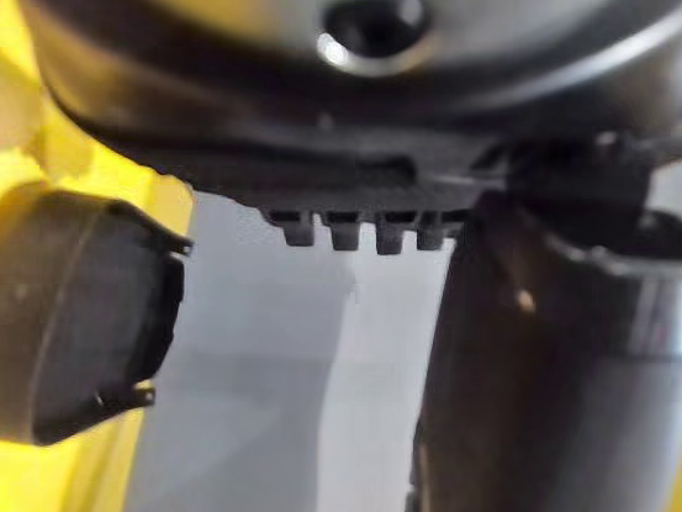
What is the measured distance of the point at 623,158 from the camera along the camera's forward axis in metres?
0.050

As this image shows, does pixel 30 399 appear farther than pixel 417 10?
Yes

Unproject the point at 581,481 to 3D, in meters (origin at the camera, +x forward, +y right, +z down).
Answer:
(0.045, 0.032, 0.030)

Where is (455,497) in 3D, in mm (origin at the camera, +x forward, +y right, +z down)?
(58, 19, 41)

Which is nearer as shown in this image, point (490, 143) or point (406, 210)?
point (490, 143)

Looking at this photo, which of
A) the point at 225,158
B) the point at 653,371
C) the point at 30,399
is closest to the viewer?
the point at 653,371

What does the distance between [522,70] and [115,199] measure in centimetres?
23.0

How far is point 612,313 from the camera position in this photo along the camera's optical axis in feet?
0.135

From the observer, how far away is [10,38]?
0.580 feet

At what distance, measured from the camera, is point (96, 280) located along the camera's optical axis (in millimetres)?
245

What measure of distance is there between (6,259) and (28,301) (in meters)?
0.021

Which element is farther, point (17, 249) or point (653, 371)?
point (17, 249)

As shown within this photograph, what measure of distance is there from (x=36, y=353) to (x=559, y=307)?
0.216 metres

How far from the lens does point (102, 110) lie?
58 mm

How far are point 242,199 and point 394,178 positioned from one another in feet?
0.110

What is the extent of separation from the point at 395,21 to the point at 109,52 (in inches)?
1.46

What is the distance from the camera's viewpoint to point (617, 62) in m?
0.046

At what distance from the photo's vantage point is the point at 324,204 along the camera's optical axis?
0.250ft

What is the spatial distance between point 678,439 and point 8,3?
0.854ft

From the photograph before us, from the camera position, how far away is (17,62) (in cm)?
18.5

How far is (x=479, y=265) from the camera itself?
0.186 feet

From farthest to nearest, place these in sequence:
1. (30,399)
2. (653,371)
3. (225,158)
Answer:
(30,399) > (225,158) > (653,371)

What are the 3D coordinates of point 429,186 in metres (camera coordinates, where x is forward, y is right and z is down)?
(0.064, 0.015, -0.012)
